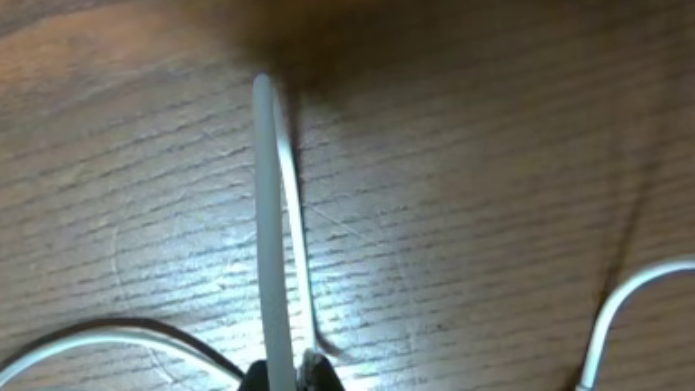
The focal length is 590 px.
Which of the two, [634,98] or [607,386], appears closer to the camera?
[634,98]

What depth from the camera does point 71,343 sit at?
0.16 meters

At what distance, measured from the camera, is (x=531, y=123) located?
0.473 feet

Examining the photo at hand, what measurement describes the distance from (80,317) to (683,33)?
0.16 m

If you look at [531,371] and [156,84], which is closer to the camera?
[156,84]

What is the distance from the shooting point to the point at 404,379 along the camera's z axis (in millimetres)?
165

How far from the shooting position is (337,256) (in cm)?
15.3

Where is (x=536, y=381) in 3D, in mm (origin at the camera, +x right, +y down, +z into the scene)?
(51, 51, 167)

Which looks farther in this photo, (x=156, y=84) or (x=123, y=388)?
(x=123, y=388)

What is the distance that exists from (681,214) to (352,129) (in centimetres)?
8.3

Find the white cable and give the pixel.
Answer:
(268, 210)

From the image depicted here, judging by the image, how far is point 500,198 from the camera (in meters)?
0.15

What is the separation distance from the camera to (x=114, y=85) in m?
0.14

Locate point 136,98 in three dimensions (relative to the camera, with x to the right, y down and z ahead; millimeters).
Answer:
(-51, -23, 138)

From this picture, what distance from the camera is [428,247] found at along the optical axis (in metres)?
0.15

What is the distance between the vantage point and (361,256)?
0.15 metres

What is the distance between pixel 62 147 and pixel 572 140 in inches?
4.89

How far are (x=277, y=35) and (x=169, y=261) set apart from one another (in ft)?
0.21
